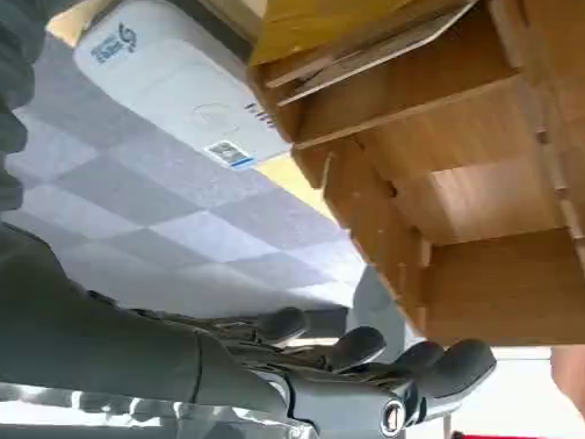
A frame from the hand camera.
d_depth(point x=223, y=90, point x=304, y=145)	5.9 centimetres.
point x=304, y=145–point x=34, y=211 distance	294.8 centimetres.
distant one of point x=214, y=181, point x=34, y=211	Point x=34, y=211.
range point x=223, y=90 to point x=426, y=105	13.3 centimetres.
